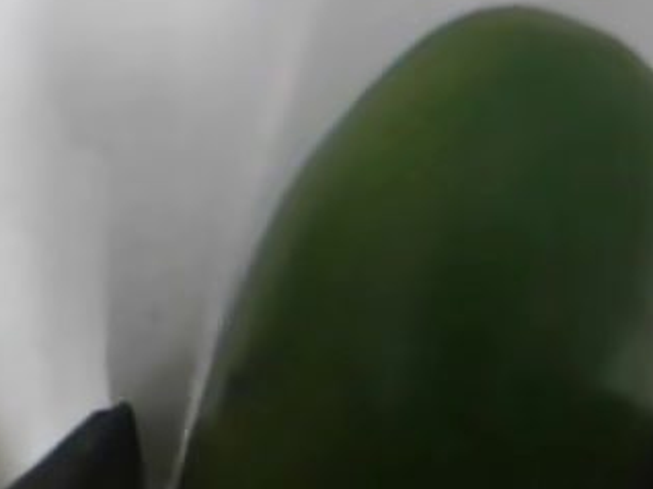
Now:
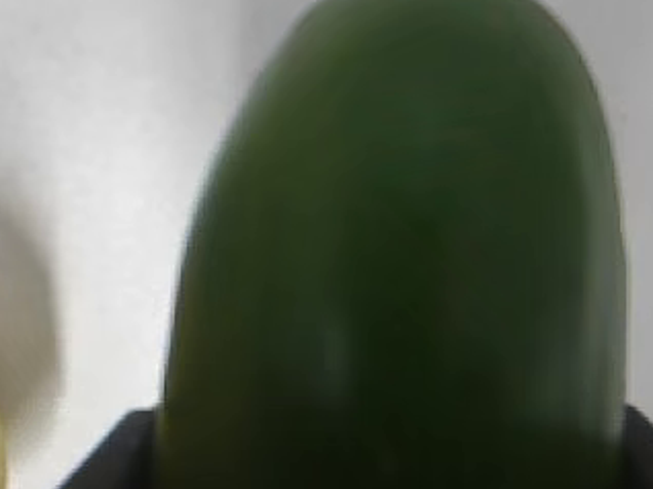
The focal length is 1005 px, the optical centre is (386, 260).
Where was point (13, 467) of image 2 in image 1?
out of view
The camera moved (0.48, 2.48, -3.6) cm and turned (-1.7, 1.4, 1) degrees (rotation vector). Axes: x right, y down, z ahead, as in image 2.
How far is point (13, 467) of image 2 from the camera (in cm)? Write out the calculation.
Same point in image 1: out of view, so can't triangulate
Depth by eye ≈ 18.2 cm
